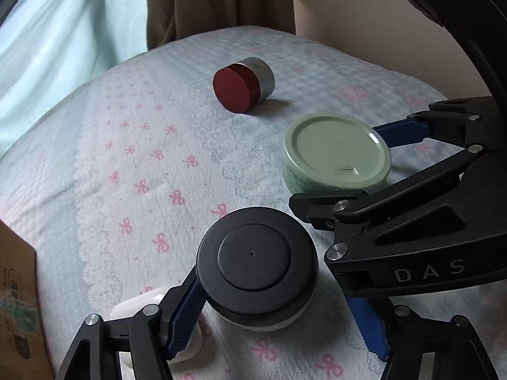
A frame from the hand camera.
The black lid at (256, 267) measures 1.8 in across.
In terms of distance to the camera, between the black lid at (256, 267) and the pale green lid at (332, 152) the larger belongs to the pale green lid.
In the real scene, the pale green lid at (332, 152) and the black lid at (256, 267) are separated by 3.2 in, point to point.
